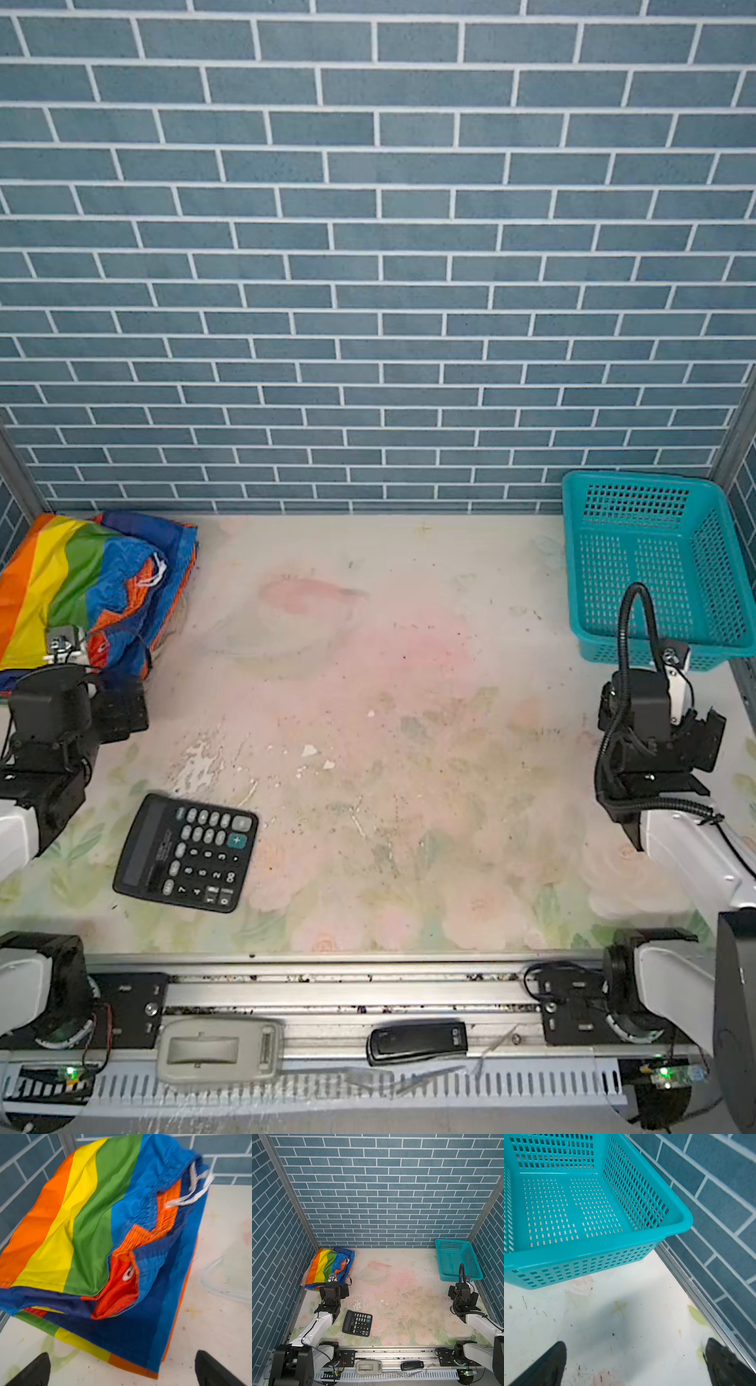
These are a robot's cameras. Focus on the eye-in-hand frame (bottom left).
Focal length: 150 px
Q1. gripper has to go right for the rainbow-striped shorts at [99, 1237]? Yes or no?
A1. no

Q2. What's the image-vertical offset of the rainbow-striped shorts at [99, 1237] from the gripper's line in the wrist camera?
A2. up 0.04 m

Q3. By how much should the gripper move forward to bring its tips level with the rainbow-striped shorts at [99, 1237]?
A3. 0.13 m

